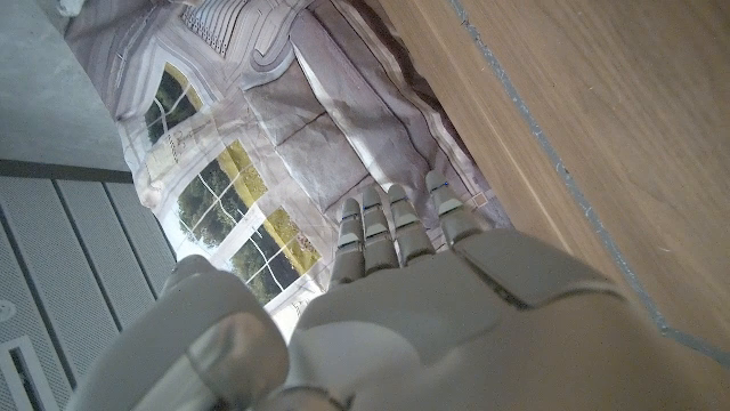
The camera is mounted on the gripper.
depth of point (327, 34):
57.5 centimeters.
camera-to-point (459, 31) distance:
33.5 centimeters.
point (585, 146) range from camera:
23.4 centimeters.
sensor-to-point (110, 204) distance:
136.8 centimeters.
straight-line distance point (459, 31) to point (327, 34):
34.6 centimeters.
